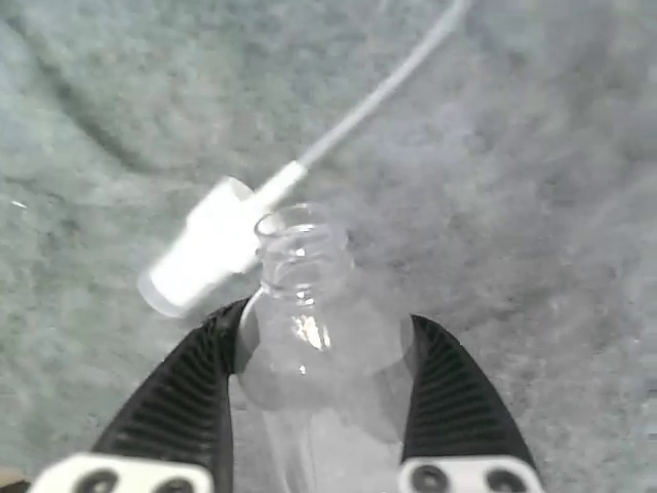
Query: Which of the two, pixel <534, 256> or pixel <5, 69>, is further from the camera?
Result: Pixel <534, 256>
Query: Depth check: which is nearer the camera, pixel <633, 428> or pixel <291, 192>?
Result: Pixel <291, 192>
Query: Does pixel <593, 27> sit beyond the 20 cm mark from the camera? Answer yes or no.
Result: No
Query: Report the depth value at pixel <419, 373>.
Result: 10.6 cm
Query: How much is the distance from pixel <534, 256> to pixel <633, 428>?
Result: 9.2 cm
